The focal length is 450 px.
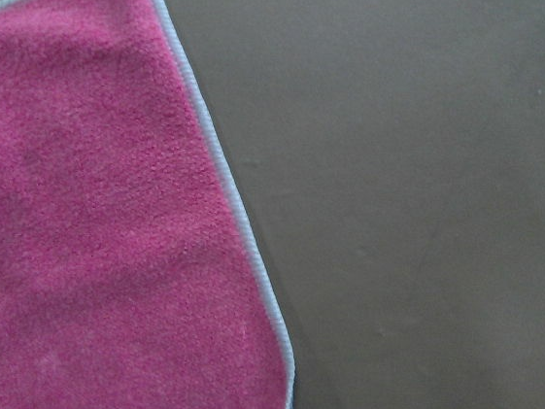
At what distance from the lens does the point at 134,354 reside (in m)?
0.218

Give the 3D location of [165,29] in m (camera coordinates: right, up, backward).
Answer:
(-0.050, 0.082, -0.211)

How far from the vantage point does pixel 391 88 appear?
193mm

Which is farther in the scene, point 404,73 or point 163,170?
point 163,170

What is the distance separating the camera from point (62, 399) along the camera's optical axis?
0.743ft

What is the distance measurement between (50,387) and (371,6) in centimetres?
23.7

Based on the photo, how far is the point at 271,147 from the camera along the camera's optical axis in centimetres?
20.4

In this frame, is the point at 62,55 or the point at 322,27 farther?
the point at 62,55

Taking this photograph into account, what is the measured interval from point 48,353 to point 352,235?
0.160 metres

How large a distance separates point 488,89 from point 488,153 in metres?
0.027

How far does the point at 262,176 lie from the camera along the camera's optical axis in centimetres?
20.5

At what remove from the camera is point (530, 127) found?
18.3 centimetres

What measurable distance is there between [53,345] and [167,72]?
14.4 centimetres

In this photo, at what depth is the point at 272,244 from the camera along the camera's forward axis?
20.5cm

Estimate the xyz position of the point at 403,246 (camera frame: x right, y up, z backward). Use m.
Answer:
(0.057, -0.018, -0.194)

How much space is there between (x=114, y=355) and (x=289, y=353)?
8.5cm

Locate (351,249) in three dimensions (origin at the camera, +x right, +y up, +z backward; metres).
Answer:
(0.035, -0.020, -0.198)

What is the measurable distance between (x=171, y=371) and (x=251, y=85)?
0.139 meters

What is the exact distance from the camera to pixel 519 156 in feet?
0.604

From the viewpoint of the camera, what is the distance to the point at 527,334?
7.31 inches
